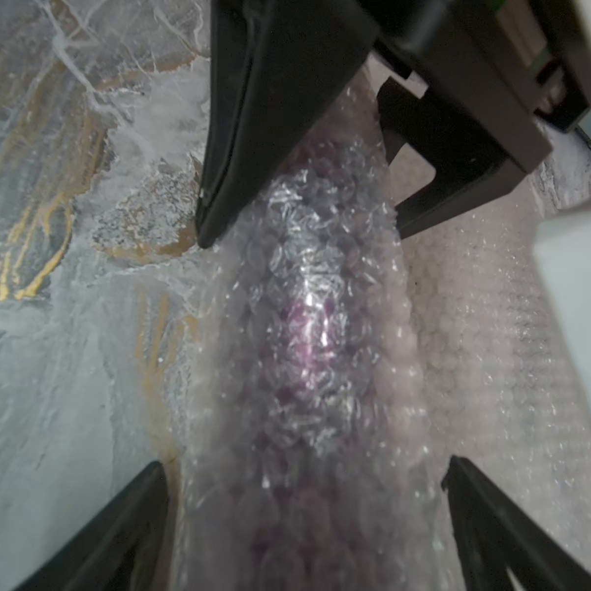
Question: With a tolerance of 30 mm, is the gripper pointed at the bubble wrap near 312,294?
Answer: No

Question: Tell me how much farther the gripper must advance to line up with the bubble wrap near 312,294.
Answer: 20 mm

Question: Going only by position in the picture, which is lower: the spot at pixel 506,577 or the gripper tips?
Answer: The spot at pixel 506,577

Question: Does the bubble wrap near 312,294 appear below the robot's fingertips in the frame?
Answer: No

